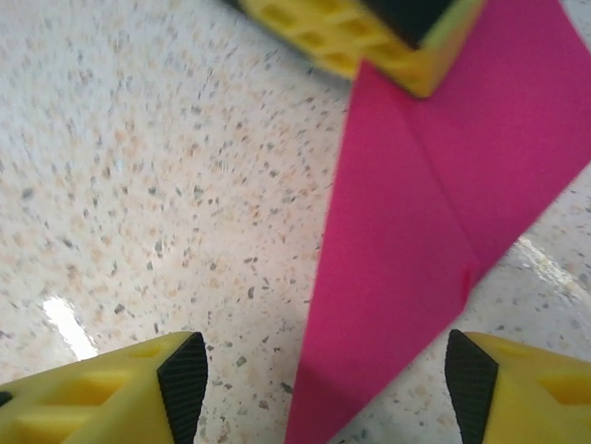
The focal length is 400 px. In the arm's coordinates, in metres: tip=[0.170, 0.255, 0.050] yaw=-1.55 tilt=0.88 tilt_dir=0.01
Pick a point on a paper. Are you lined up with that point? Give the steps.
Paper: at (446, 176)
Where the gripper would land if lowered vertically: (324, 358)
Gap right in the picture ≈ 0.044 m
Gap up in the picture ≈ 0.062 m
Picture right, in the arm's axes = (cos(yaw), sin(yaw)) = (cos(-1.55), sin(-1.55)) = (0.021, -1.000)
Picture up, in the arm's axes = (-sin(yaw), cos(yaw)) = (1.000, 0.021)
Move = gap right * picture right + gap up * picture up = 0.044 * (0.021, -1.000) + 0.062 * (1.000, 0.021) = (0.063, -0.043) m
Target = tip + move = (0.170, 0.255) + (0.063, -0.043) = (0.233, 0.212) m
Length of the move = sqrt(0.063^2 + (-0.043)^2) = 0.076 m
Lined up (within 0.02 m)? 0.076 >= 0.02, so no
